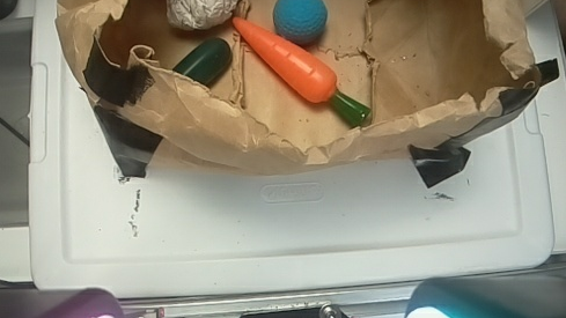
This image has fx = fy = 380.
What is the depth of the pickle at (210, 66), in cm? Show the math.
Actual size: about 2.8 cm
Edges: (193, 49), (220, 76)
Size in pixels = sqrt((220 - 193)^2 + (76 - 49)^2) = 38 px
Depth = focal length * actual size / size in pixels = 380 * 2.8 / 38 = 28.0 cm
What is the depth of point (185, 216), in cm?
29.0
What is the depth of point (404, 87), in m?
0.295
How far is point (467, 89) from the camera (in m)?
0.245
